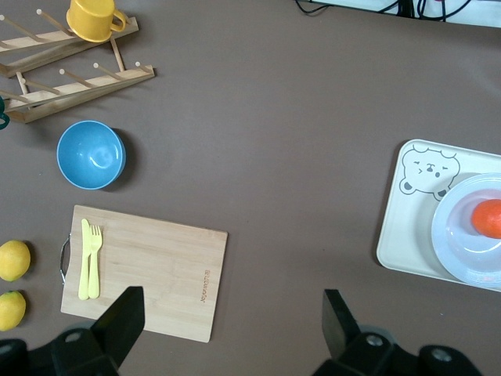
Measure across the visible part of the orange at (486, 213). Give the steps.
Physical size: about 6.5 cm
Opposite edges: (486, 200), (486, 235)
Apparent size = 235 - 200 = 35 px
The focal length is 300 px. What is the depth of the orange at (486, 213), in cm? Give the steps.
Distance from the camera = focal length * physical size / apparent size = 300 * 6.5 / 35 = 55.7 cm
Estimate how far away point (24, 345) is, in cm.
11.0
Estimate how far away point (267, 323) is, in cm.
64.0
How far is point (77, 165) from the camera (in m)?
0.62
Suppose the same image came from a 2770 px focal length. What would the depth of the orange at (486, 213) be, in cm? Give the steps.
Distance from the camera = focal length * physical size / apparent size = 2770 * 6.5 / 35 = 514.4 cm
